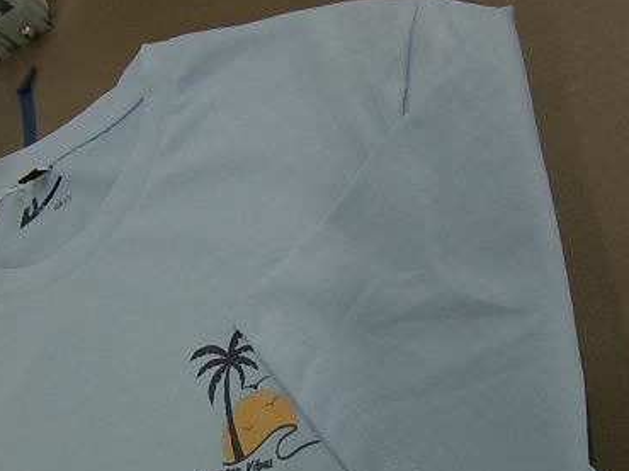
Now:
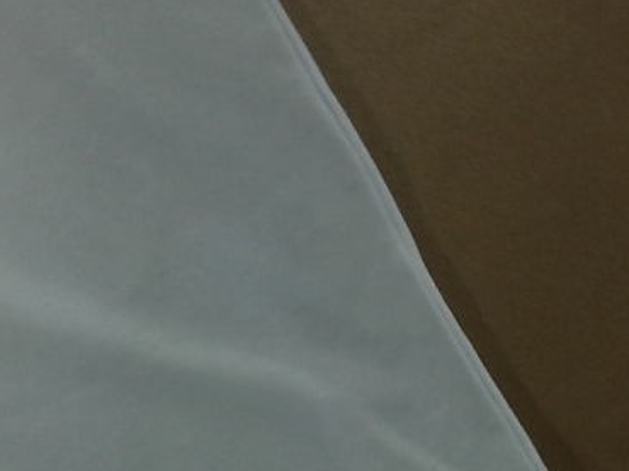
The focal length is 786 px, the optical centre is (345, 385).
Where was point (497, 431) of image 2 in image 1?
out of view
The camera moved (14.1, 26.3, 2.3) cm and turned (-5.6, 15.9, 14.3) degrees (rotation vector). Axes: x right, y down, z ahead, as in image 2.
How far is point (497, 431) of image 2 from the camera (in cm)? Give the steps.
In image 1: out of view, so can't triangulate
Depth ≈ 20.1 cm
